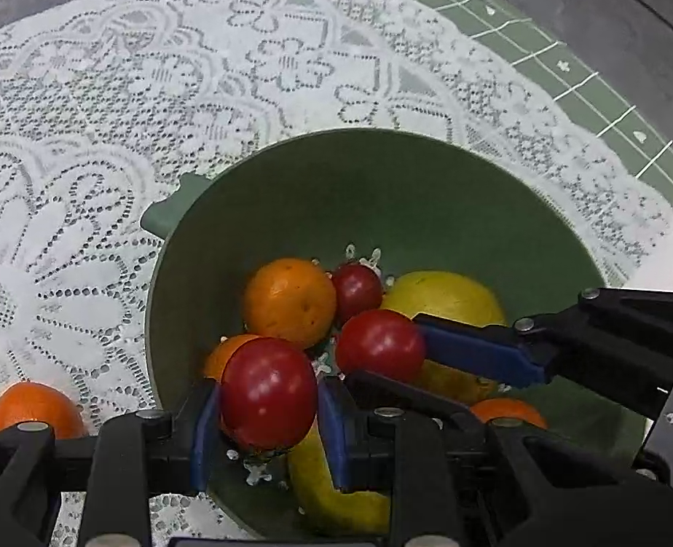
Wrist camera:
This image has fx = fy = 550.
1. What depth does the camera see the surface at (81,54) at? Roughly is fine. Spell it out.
thirty-six centimetres
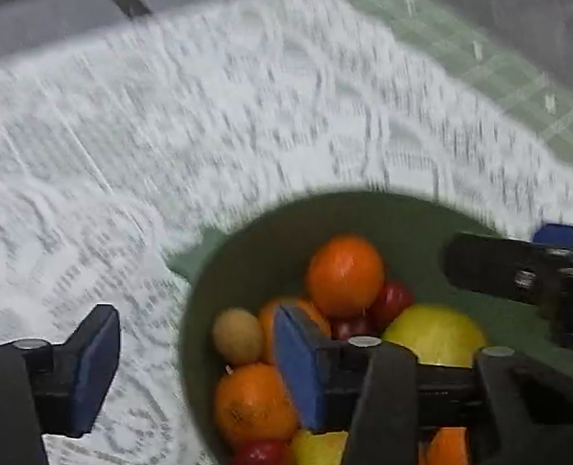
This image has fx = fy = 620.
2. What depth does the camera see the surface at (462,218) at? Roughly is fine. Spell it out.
thirty-three centimetres
